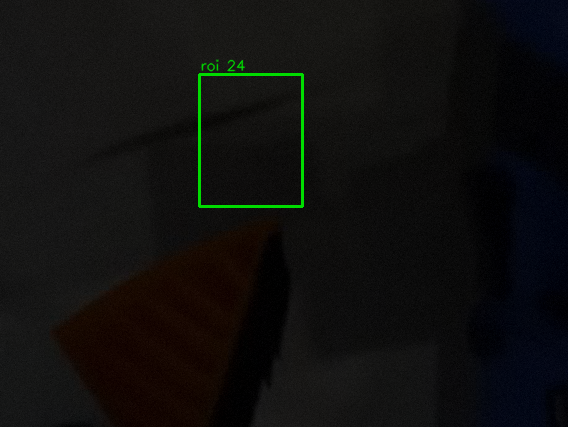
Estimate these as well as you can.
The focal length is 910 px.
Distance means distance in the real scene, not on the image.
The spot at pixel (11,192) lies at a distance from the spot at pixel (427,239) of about 10.8 cm.
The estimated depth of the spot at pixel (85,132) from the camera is 24.3 cm.
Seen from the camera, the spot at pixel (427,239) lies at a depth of 25.6 cm.
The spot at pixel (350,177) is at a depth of 24.9 cm.
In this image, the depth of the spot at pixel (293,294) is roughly 26.0 cm.
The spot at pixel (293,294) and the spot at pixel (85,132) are 6.9 cm apart.
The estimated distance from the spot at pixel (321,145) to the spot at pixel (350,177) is 1.2 cm.
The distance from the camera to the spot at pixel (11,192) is 24.8 cm.
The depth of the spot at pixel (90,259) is 25.4 cm.
